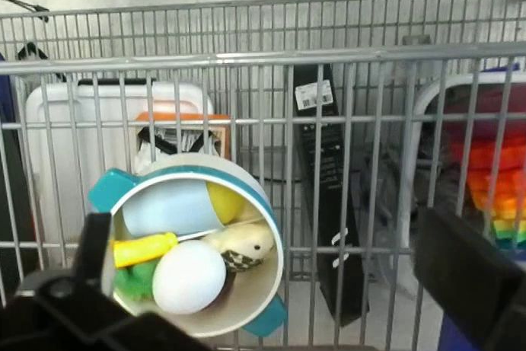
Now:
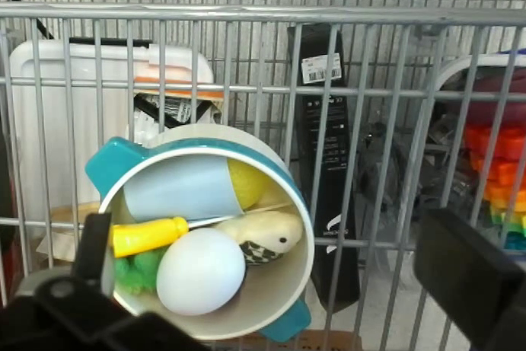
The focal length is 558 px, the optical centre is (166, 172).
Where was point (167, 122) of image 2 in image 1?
[166, 152]
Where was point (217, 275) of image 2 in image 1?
[202, 279]
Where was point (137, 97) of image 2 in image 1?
[141, 132]
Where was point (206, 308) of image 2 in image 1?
[193, 308]
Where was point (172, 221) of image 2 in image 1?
[164, 236]
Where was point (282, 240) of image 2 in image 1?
[256, 247]
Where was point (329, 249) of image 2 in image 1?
[333, 264]
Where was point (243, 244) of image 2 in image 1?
[225, 253]
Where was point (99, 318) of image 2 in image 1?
on the gripper
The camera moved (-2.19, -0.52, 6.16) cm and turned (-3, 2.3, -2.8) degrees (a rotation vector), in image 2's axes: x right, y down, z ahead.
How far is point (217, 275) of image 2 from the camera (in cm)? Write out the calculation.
Match in image 1: (202, 279)
Lens distortion: small
With the camera's turn undone = (202, 279) rotated by (3, -2.3, 2.8) degrees = (175, 250)
Disparity in x = 175 - 217 = -42 px
Pixels from centre = 175 - 166 = 9 px
Depth = (focal length * move right - pixels from centre * move ahead) / disparity = (558 * (-2.19) - 9 * 6.16) / (-42) = (-1222.02 - 55.44) / (-42) = -1277.46 / (-42) = 30.4 cm
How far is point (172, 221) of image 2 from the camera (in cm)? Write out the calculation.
Match in image 1: (164, 236)
Lens distortion: small
With the camera's turn undone = (164, 236) rotated by (3, -2.3, 2.8) degrees = (139, 206)
Disparity in x = 139 - 172 = -33 px
Pixels from centre = 139 - 166 = -27 px
Depth = (focal length * move right - pixels from centre * move ahead) / disparity = (558 * (-2.19) - (-27) * 6.16) / (-33) = (-1222.02 - (-166.32)) / (-33) = -1055.7 / (-33) = 32.0 cm
